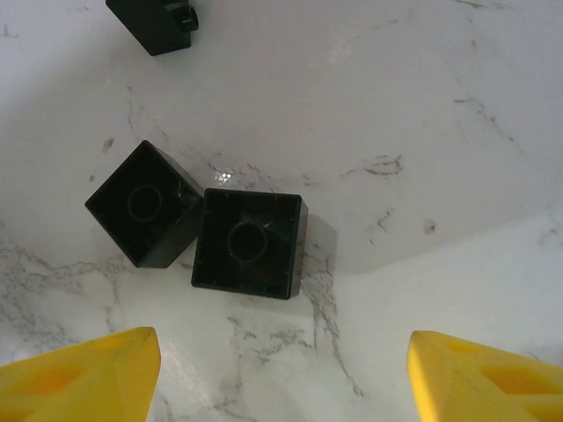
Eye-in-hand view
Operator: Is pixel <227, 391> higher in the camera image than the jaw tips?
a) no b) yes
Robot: a) no
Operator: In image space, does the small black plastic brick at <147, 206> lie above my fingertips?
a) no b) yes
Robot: b) yes
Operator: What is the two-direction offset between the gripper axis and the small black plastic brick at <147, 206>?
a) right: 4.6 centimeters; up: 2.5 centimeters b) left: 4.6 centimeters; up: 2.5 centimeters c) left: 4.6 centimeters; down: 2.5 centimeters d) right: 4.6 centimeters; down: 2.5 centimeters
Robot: b) left: 4.6 centimeters; up: 2.5 centimeters
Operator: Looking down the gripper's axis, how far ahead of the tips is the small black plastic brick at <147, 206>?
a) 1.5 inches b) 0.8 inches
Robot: a) 1.5 inches
